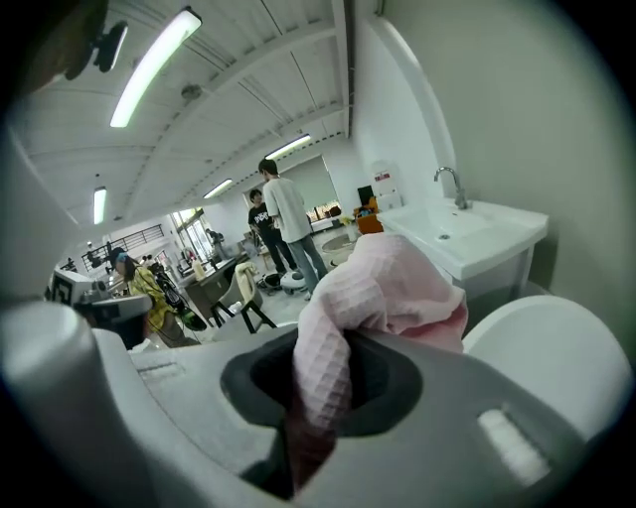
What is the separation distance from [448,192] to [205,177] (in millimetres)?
5115

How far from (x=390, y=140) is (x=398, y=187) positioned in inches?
24.93

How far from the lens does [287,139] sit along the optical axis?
11.112 ft

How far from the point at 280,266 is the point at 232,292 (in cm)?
166.0

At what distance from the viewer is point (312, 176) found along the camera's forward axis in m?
5.078

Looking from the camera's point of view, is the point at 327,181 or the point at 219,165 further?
the point at 327,181

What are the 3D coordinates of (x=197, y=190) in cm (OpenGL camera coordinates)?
(-373.8, 176.1, -360.1)

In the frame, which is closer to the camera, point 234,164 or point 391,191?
point 391,191

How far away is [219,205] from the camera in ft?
17.044

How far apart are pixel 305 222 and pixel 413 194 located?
1285 millimetres

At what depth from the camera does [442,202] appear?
2.971 feet

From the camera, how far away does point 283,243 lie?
2735mm

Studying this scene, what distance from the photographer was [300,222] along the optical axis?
1.663 meters

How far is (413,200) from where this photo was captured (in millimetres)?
1532

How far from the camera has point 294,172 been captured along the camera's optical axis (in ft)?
16.724

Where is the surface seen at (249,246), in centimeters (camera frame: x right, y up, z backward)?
(-290.4, 11.4, -575.9)
